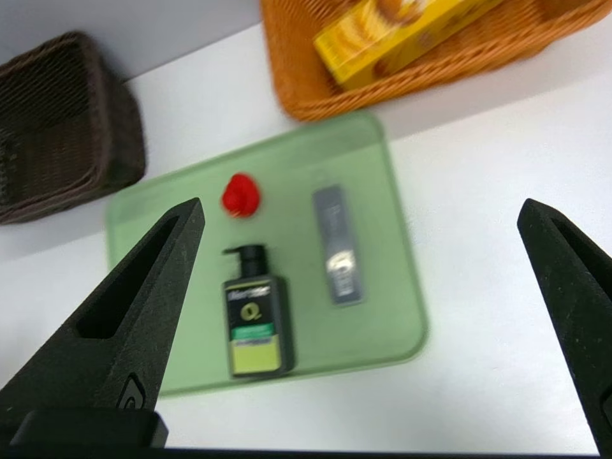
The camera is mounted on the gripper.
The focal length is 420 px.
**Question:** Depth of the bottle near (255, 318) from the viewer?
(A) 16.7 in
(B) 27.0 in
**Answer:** A

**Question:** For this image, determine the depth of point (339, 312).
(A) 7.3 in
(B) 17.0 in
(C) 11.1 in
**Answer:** B

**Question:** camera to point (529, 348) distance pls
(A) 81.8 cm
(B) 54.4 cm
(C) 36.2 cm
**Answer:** C

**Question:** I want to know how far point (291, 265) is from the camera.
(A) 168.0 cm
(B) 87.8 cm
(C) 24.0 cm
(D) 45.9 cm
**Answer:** D

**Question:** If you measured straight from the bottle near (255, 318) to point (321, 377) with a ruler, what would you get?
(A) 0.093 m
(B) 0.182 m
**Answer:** A

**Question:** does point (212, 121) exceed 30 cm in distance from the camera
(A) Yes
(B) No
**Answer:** A

